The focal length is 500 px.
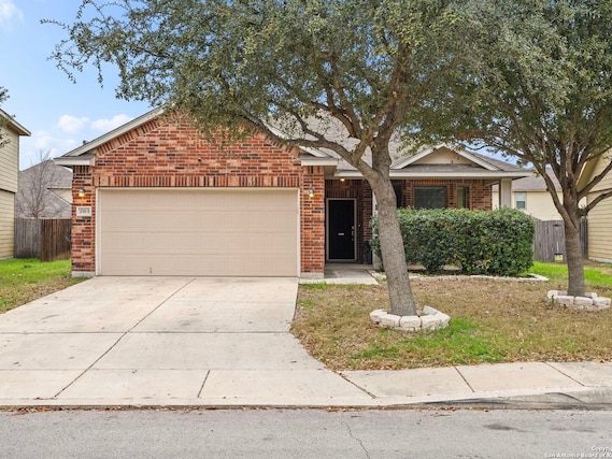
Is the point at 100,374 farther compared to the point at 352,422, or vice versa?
the point at 100,374

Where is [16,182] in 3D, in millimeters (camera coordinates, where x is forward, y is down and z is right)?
(19565, -1899, -11602)

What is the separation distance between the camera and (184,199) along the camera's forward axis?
12343 mm

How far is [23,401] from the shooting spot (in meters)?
4.44

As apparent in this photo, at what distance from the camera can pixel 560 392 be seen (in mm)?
4589

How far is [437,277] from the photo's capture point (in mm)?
11934

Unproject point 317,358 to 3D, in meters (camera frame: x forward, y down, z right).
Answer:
(5.81, 1.51, 0.14)

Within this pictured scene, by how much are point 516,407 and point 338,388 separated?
63.3 inches

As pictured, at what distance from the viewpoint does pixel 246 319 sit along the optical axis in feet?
25.4

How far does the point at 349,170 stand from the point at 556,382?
9.47 m

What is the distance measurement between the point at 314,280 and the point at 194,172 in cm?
394

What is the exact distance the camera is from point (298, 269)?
12.3m

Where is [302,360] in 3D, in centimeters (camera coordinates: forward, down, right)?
(573, 152, -4)

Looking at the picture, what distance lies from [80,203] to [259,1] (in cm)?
812

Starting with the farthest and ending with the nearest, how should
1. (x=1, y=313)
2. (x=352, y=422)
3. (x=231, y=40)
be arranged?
(x=1, y=313) → (x=231, y=40) → (x=352, y=422)

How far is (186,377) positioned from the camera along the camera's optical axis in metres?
5.09

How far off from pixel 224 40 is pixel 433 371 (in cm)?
457

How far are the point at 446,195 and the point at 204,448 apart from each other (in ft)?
42.4

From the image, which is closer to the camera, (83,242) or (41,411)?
(41,411)

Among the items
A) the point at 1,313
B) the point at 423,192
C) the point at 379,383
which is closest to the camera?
the point at 379,383

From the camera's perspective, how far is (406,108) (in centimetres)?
692

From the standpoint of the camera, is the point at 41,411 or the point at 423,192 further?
the point at 423,192

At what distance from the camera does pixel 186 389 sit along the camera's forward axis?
474cm
